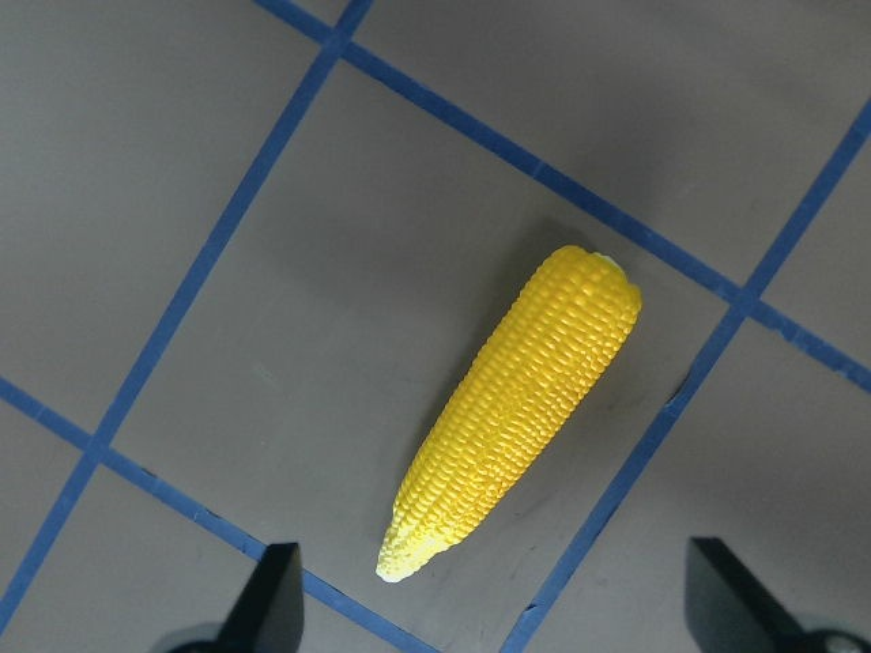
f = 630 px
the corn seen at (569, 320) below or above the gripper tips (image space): Above
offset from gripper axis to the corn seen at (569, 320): Right by 43 millimeters, up by 49 millimeters
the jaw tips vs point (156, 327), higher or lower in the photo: Lower
